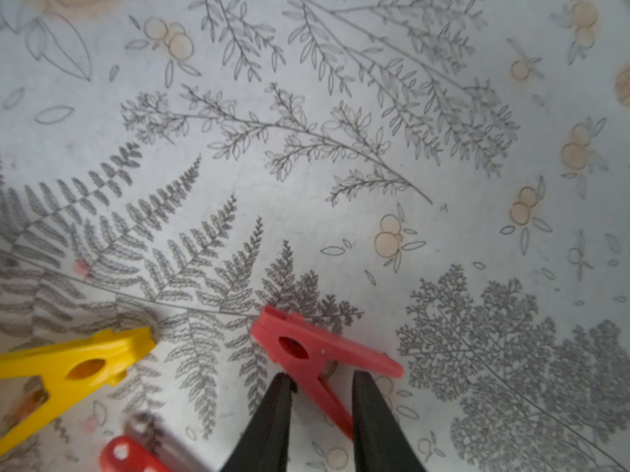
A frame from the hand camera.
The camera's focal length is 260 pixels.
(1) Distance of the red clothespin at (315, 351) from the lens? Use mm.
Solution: 92 mm
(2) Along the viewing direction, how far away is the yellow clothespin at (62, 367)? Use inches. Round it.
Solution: 3 in
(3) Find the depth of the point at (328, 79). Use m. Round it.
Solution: 0.11 m
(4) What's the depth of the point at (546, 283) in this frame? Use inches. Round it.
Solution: 4 in
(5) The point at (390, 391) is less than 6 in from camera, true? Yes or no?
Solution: yes
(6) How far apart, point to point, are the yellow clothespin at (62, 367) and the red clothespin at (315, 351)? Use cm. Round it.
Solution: 8 cm
